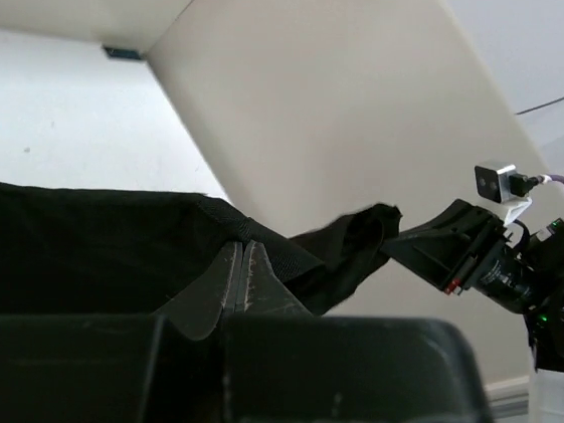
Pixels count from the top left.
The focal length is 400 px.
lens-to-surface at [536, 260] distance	46.5 cm
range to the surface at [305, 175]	82.7 cm
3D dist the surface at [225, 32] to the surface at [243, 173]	30.3 cm
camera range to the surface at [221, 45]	83.8 cm
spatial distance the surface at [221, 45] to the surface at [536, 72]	76.6 cm
